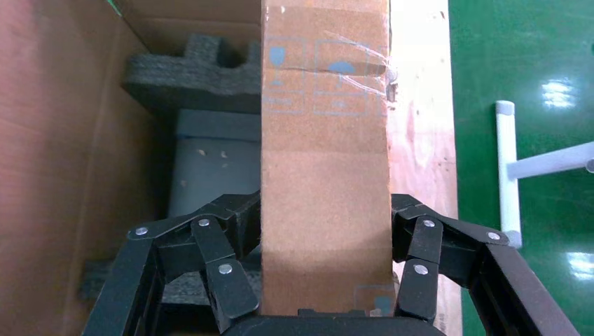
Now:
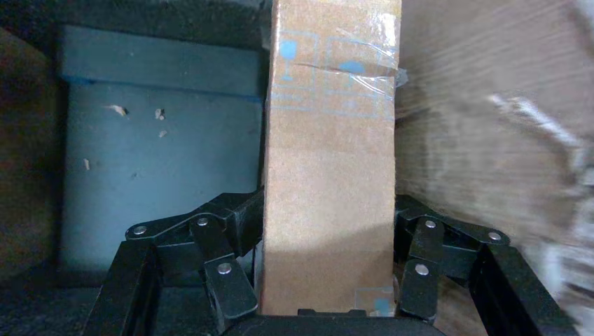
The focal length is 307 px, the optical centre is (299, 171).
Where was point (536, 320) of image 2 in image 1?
on the gripper
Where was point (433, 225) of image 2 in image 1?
on the gripper
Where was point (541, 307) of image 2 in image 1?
on the gripper
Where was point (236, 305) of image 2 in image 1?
on the gripper
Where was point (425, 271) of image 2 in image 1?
on the gripper
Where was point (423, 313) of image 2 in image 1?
on the gripper
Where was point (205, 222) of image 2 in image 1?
on the gripper
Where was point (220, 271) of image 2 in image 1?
on the gripper
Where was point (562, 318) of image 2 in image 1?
on the gripper
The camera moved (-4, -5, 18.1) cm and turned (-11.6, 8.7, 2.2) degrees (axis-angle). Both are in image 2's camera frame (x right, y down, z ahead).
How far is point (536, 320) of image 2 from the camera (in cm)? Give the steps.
Same point in image 1: it moves with the camera, so can't triangulate
Depth ≈ 7.5 cm
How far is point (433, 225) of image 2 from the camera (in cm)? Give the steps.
Same point in image 1: it moves with the camera, so can't triangulate
Depth ≈ 11.2 cm
